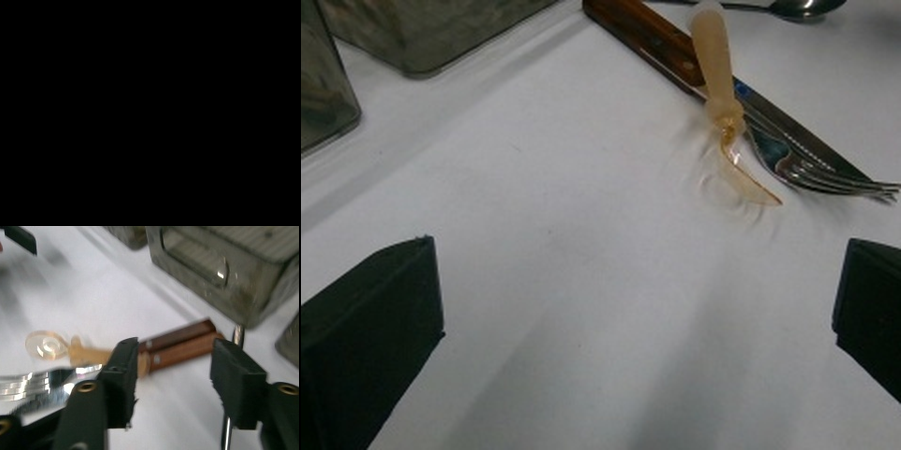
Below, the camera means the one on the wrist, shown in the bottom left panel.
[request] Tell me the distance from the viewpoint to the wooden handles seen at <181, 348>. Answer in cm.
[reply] 17.3 cm
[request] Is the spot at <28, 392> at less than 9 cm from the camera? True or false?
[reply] false
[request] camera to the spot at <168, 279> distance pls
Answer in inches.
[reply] 9.1 in
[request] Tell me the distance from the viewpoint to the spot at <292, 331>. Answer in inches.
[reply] 5.5 in
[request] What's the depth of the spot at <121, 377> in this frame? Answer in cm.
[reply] 7.0 cm
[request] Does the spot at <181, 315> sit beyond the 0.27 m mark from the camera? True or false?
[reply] false
